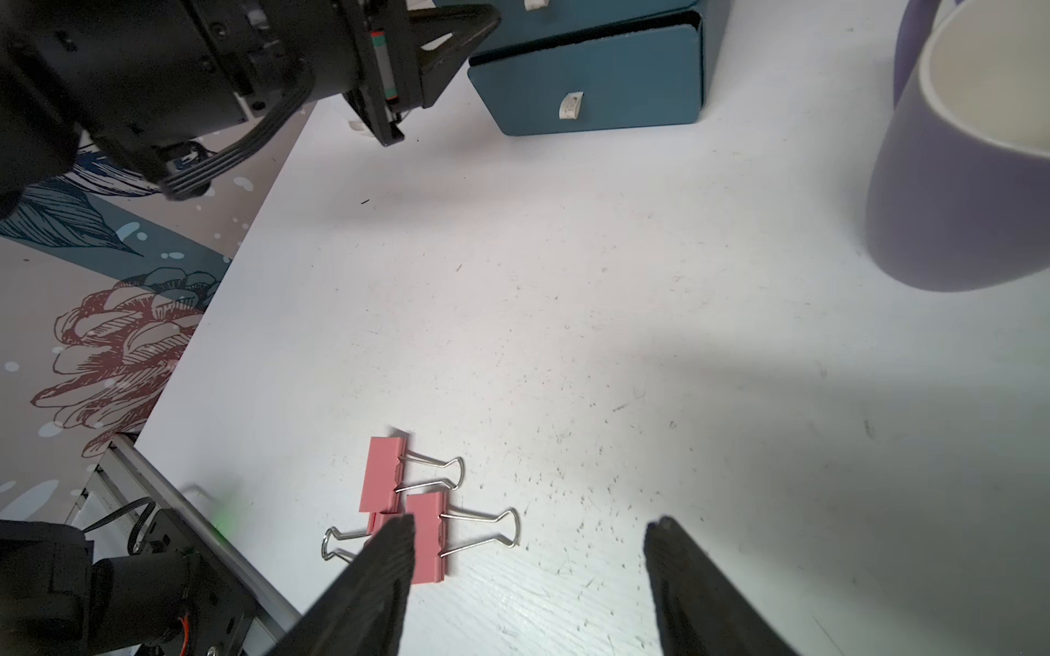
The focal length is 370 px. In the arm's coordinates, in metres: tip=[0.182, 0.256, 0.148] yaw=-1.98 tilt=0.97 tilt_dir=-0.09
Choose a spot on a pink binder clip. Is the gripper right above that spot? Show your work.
Pink binder clip: at (428, 507)
Spot straight below the gripper: (629, 522)
Offset right in the image ≈ -0.134 m
Offset up in the image ≈ 0.007 m
Image right, in the arm's axes = (cos(yaw), sin(yaw)) = (cos(-1.98), sin(-1.98)) = (-0.398, -0.917)
Image up, in the arm's axes = (-sin(yaw), cos(yaw)) = (0.917, -0.398)
Move = offset right × image right + offset up × image up = -0.134 × (-0.398, -0.917) + 0.007 × (0.917, -0.398) = (0.060, 0.120) m
Goal = tip + move = (0.182, 0.256) + (0.060, 0.120) = (0.242, 0.376) m
Length of the move = √(0.060² + 0.120²) = 0.134 m
Lined up (within 0.02 m)? 0.134 ≥ 0.02, so no
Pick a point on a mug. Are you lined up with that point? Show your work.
Mug: at (957, 226)
Spot straight below the gripper: (629, 522)
Offset right in the image ≈ 0.149 m
Offset up in the image ≈ 0.099 m
Image right, in the arm's axes = (cos(yaw), sin(yaw)) = (cos(-1.98), sin(-1.98)) = (-0.398, -0.917)
Image up, in the arm's axes = (-sin(yaw), cos(yaw)) = (0.917, -0.398)
Move = offset right × image right + offset up × image up = 0.149 × (-0.398, -0.917) + 0.099 × (0.917, -0.398) = (0.031, -0.176) m
Goal = tip + move = (0.182, 0.256) + (0.031, -0.176) = (0.213, 0.080) m
Length of the move = √(0.031² + (-0.176)²) = 0.179 m
Lined up (within 0.02 m)? 0.179 ≥ 0.02, so no
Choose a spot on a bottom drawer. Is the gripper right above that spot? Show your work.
Bottom drawer: at (636, 76)
Spot straight below the gripper: (629, 522)
Offset right in the image ≈ 0.044 m
Offset up in the image ≈ 0.268 m
Image right, in the arm's axes = (cos(yaw), sin(yaw)) = (cos(-1.98), sin(-1.98)) = (-0.398, -0.917)
Image up, in the arm's axes = (-sin(yaw), cos(yaw)) = (0.917, -0.398)
Move = offset right × image right + offset up × image up = 0.044 × (-0.398, -0.917) + 0.268 × (0.917, -0.398) = (0.228, -0.147) m
Goal = tip + move = (0.182, 0.256) + (0.228, -0.147) = (0.410, 0.109) m
Length of the move = √(0.228² + (-0.147)²) = 0.271 m
Lined up (within 0.02 m)? 0.271 ≥ 0.02, so no
